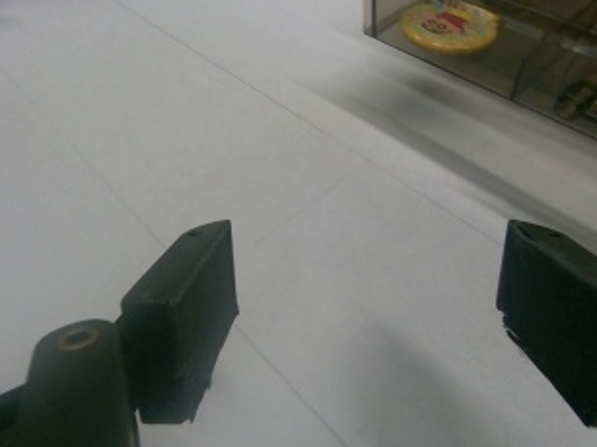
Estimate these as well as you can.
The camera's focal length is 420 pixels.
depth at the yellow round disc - 6.6 inches
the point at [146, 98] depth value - 9.4 inches
